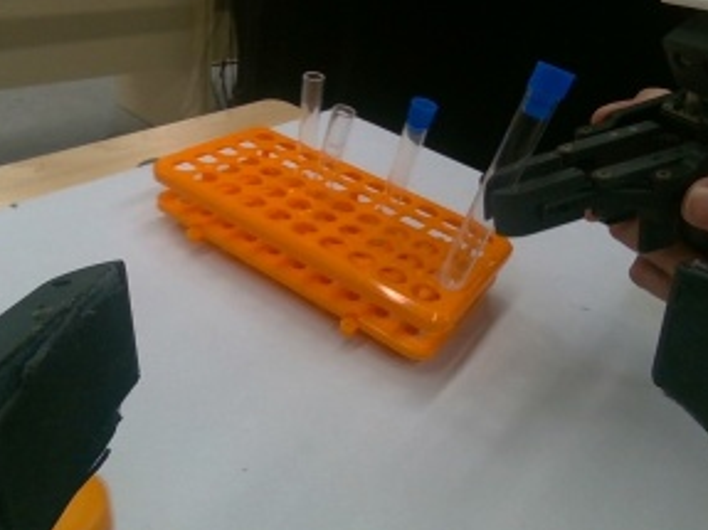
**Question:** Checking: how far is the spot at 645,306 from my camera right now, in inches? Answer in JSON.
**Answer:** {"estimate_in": 16.8}

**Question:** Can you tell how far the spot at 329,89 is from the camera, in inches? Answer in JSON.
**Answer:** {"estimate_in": 58.5}

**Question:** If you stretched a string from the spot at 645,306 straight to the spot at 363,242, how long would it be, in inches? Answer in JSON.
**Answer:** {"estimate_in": 9.5}

